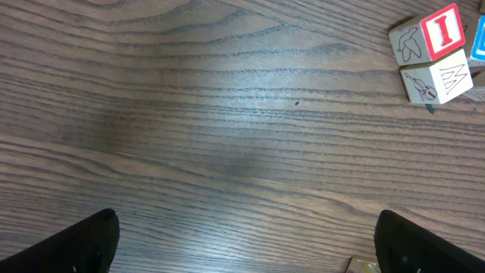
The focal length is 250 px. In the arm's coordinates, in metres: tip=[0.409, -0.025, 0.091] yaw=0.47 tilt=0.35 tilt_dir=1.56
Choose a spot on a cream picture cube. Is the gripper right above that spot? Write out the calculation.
Cream picture cube: at (436, 80)
Spot straight below the gripper: (221, 162)
Gap right in the picture ~ 0.154 m
Gap up in the picture ~ 0.064 m
Picture right, in the arm's axes = (cos(yaw), sin(yaw)) = (cos(0.47), sin(0.47)) = (0.892, 0.453)
Picture up, in the arm's axes = (-sin(yaw), cos(yaw)) = (-0.453, 0.892)
Move = gap right * picture right + gap up * picture up = 0.154 * (0.892, 0.453) + 0.064 * (-0.453, 0.892) = (0.108, 0.127) m
New position = tip + move = (0.409, -0.025) + (0.108, 0.127) = (0.517, 0.102) m
Distance to move = sqrt(0.108**2 + 0.127**2) = 0.167 m
Lined up (within 0.02 m)? 0.167 >= 0.02, so no
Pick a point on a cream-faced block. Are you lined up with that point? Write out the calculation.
Cream-faced block: at (428, 36)
Spot straight below the gripper: (221, 162)
Gap right in the picture ~ 0.143 m
Gap up in the picture ~ 0.093 m
Picture right, in the arm's axes = (cos(yaw), sin(yaw)) = (cos(0.47), sin(0.47)) = (0.892, 0.453)
Picture up, in the arm's axes = (-sin(yaw), cos(yaw)) = (-0.453, 0.892)
Move = gap right * picture right + gap up * picture up = 0.143 * (0.892, 0.453) + 0.093 * (-0.453, 0.892) = (0.085, 0.148) m
New position = tip + move = (0.409, -0.025) + (0.085, 0.148) = (0.494, 0.123) m
Distance to move = sqrt(0.085**2 + 0.148**2) = 0.171 m
Lined up (within 0.02 m)? 0.171 >= 0.02, so no
